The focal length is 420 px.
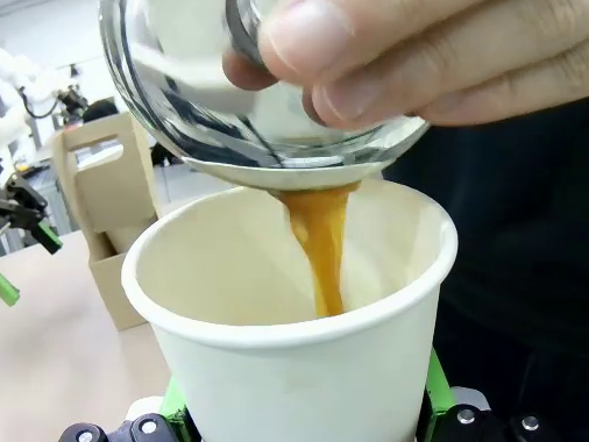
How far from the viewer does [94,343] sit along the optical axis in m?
0.43

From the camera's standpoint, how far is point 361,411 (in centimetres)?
8.4

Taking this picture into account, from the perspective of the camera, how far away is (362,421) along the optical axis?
85 millimetres

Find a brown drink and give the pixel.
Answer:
[319,244]

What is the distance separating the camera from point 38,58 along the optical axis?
190.01 inches

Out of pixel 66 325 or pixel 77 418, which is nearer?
pixel 77 418

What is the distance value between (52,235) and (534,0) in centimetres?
48.8

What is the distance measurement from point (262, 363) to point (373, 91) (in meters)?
0.06

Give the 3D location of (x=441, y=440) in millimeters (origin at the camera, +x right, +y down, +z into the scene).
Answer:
(36, 52, 88)

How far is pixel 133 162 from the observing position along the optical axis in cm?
47.3

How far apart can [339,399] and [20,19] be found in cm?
650.3

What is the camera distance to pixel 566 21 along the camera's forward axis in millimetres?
67

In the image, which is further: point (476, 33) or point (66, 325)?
point (66, 325)

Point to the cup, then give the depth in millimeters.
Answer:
(296, 363), 70 millimeters

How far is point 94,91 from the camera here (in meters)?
5.33

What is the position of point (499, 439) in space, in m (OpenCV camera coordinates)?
(0.051, 0.053, 0.086)

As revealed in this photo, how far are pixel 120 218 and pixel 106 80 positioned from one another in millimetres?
5777

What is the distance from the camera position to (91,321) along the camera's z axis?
1.548ft

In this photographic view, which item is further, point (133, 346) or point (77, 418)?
point (133, 346)
